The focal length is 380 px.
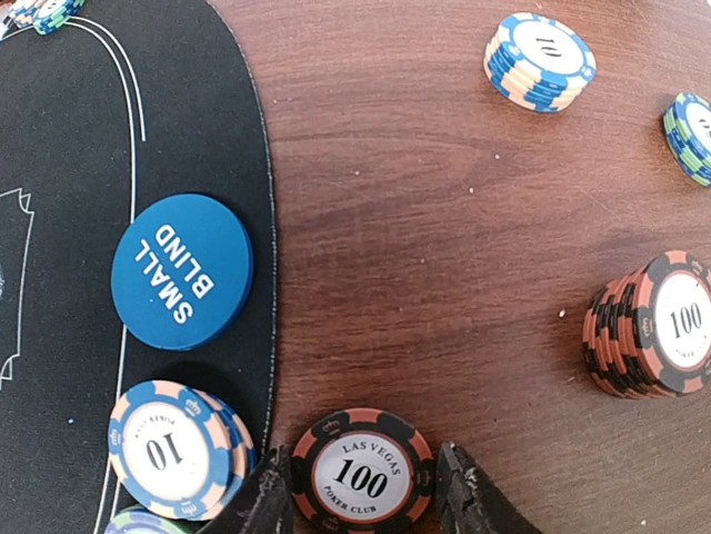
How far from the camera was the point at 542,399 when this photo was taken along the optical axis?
98 mm

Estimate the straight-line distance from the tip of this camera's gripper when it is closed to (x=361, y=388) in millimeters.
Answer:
22

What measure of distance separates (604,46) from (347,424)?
0.20 m

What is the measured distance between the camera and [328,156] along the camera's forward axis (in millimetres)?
118

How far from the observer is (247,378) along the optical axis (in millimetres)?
98

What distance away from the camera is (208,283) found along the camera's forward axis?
0.10 m

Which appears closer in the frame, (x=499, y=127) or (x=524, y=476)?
(x=524, y=476)

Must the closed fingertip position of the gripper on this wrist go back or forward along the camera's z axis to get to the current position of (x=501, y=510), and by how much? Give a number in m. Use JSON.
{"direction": "back", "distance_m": 0.033}

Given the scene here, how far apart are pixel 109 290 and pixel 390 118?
0.11m

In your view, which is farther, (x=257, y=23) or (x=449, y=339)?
(x=257, y=23)

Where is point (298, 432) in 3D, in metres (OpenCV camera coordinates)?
(-0.017, 0.047, 0.097)

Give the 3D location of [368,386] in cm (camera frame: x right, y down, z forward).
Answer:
(0.2, 3.4, 10.0)

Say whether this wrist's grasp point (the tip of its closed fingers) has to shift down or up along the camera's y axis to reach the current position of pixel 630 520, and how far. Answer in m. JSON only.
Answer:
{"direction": "down", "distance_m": 0.033}

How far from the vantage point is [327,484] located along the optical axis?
8.6 centimetres

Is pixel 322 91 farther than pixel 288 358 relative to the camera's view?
Yes

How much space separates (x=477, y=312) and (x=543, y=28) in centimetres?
11.1

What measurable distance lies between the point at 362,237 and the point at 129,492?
11.1 centimetres

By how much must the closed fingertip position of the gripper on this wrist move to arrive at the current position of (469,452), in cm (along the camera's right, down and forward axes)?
(2.9, -0.1, 0.3)

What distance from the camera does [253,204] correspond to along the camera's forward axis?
0.366 feet

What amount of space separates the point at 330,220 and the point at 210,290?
41 mm

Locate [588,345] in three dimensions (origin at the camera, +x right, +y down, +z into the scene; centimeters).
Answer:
(6.9, 2.5, 9.8)

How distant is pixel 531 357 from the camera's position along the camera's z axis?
10.1cm

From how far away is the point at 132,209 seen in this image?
11.3 centimetres

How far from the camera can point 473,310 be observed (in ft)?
0.34

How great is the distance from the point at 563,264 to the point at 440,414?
2.37 inches
